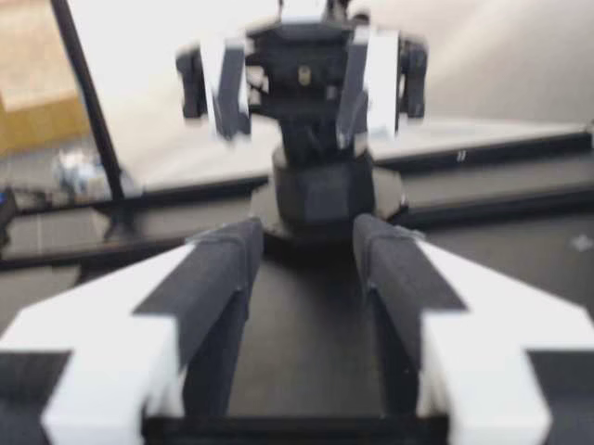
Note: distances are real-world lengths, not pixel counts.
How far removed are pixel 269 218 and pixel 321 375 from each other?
0.280 metres

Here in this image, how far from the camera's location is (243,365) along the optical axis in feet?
1.747

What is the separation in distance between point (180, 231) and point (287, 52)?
40.4 centimetres

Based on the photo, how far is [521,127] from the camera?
979 millimetres

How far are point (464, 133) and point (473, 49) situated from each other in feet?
0.445

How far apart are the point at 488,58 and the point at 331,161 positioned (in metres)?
0.433

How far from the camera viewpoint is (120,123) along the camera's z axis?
909 millimetres

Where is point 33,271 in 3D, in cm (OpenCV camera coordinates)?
(-33.4, 5.2, 75.7)

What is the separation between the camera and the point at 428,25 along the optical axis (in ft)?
3.156

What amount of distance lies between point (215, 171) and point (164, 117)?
0.118 m

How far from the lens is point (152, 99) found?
917 mm

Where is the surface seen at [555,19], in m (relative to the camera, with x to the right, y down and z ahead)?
(0.403, -0.326, 0.910)

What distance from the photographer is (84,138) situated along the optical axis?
12.021 ft

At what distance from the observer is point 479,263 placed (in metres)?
0.635

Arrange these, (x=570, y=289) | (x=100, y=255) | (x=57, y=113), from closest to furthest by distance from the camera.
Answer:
(x=570, y=289) → (x=100, y=255) → (x=57, y=113)

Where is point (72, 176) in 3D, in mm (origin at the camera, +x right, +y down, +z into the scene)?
(-1078, -266, 2877)

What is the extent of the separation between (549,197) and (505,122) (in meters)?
0.321

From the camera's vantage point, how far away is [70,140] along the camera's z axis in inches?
144.94

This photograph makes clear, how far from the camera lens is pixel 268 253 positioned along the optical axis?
707 millimetres

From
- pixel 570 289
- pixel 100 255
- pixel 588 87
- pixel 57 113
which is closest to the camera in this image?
pixel 570 289

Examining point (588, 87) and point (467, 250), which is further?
point (588, 87)

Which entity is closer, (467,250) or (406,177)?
(467,250)
